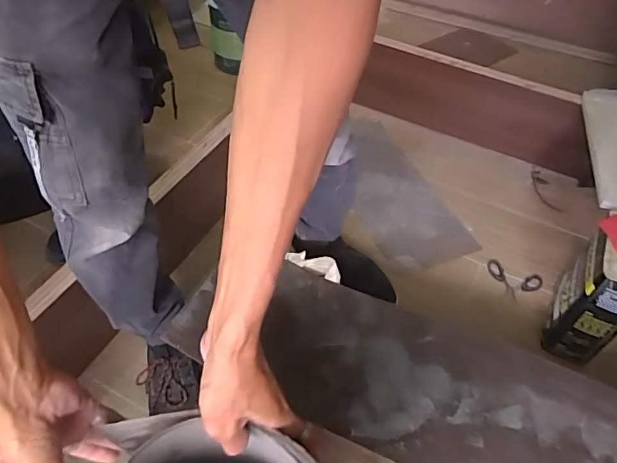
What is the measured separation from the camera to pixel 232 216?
335 mm

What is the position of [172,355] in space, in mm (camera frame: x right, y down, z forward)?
(-221, 201, 791)

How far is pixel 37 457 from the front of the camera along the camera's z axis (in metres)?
0.336

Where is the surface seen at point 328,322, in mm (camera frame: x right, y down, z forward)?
(31, 142, 759)

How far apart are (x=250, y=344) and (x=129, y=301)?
368 millimetres

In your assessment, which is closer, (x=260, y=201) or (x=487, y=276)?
(x=260, y=201)

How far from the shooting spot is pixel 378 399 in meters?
0.662

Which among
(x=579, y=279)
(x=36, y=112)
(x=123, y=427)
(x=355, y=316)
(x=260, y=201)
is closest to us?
(x=260, y=201)

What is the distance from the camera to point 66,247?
2.015 ft

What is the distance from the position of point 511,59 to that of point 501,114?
25.5 cm

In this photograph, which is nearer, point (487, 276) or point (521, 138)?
point (487, 276)

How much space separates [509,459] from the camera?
1.955ft

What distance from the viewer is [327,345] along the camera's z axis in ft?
2.407

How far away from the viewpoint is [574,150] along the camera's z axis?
1.402m

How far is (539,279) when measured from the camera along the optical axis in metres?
1.059

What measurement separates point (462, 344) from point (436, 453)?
0.535ft

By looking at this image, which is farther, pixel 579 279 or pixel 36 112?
pixel 579 279

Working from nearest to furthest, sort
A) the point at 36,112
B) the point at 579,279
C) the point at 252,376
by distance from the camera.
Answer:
the point at 252,376, the point at 36,112, the point at 579,279

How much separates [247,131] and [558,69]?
166.3 cm

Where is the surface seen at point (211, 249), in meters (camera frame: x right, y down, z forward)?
(-0.215, 0.039, 1.091)

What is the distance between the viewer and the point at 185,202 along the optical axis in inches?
44.71

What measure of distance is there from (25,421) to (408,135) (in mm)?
1235

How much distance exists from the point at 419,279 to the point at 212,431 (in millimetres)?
756
